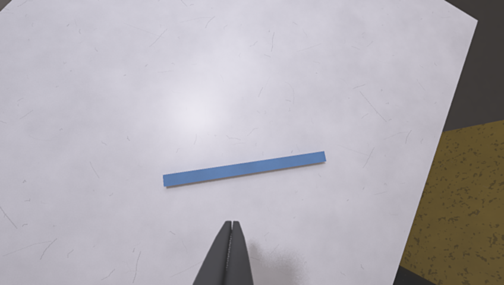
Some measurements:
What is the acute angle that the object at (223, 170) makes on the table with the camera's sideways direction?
~9 degrees
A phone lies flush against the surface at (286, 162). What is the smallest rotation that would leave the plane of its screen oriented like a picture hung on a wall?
~90 degrees
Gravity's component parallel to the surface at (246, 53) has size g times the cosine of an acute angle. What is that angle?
~90 degrees
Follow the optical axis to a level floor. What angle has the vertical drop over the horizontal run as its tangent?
~78 degrees
